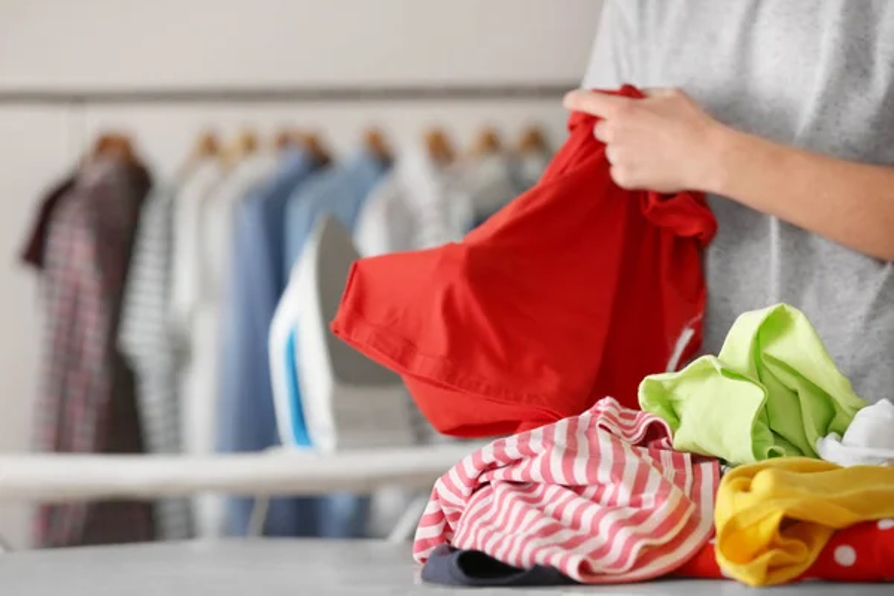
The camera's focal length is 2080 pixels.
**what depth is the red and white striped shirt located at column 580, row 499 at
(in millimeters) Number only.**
1550

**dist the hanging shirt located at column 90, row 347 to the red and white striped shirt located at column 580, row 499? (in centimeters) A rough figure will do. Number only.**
192

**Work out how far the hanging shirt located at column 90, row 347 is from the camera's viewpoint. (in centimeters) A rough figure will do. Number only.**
335

